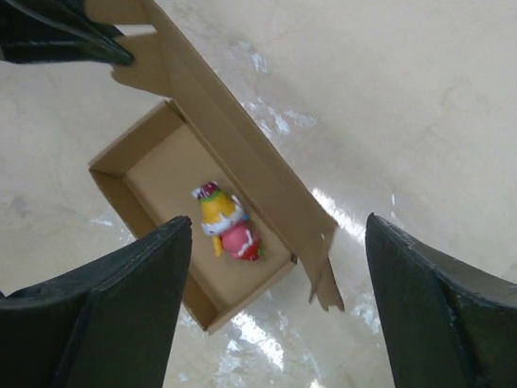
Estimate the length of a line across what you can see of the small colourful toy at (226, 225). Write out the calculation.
Actual span ≈ 7.4 cm
Edge pixels: (206, 184), (243, 259)
Span in the image = sqrt((243 - 206)^2 + (259 - 184)^2) = 84 px
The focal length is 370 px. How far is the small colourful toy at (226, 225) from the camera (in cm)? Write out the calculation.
Distance = focal length * actual span / span in the image = 370 * 7.4 / 84 = 32.6 cm
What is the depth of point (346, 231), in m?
0.35
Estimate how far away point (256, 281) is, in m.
0.35
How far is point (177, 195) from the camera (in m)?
0.37
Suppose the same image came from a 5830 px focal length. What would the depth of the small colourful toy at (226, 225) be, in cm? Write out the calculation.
Distance = focal length * actual span / span in the image = 5830 * 7.4 / 84 = 513.6 cm
